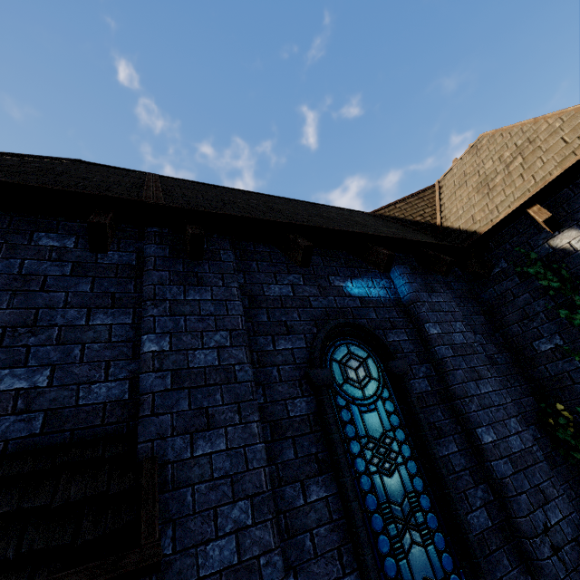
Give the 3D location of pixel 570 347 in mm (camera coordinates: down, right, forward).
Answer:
(897, 4371, 4520)

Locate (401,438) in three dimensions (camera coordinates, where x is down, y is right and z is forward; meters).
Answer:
(1.77, 1.34, 3.47)

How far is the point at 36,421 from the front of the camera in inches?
89.5

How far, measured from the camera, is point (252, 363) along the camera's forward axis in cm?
322

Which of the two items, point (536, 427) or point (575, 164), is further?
point (536, 427)

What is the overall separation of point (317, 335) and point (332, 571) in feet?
7.17

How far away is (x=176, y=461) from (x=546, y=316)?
19.0 ft

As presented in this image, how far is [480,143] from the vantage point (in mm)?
7188

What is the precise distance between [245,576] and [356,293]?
3429 millimetres

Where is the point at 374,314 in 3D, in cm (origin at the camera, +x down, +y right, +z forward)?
(37, 129, 441)

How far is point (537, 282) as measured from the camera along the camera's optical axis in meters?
4.92

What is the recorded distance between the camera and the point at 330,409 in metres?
3.16

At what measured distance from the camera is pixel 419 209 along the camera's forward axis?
785cm

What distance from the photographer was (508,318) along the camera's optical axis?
5301 mm

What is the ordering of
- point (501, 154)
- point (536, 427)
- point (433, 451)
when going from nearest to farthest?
point (433, 451)
point (536, 427)
point (501, 154)

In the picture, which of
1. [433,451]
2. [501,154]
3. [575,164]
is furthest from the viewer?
[501,154]

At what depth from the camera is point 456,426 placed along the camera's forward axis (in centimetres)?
385

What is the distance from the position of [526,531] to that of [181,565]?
12.0 feet

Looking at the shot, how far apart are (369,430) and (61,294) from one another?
3573 millimetres

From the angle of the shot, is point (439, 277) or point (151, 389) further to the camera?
point (439, 277)

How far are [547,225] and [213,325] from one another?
499 centimetres

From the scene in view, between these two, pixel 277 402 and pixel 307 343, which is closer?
pixel 277 402

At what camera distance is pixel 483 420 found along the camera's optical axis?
381 cm
